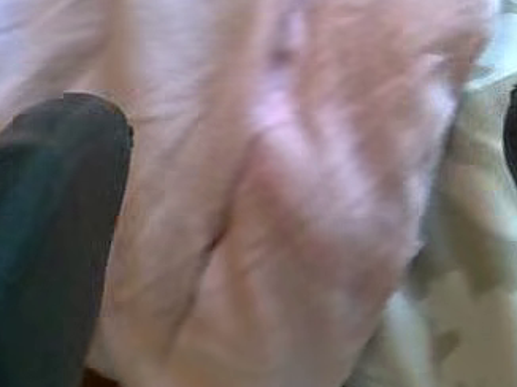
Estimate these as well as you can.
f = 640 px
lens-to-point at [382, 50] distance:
13.5 cm
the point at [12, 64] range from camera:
15.9 cm
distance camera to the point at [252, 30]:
13.9 cm
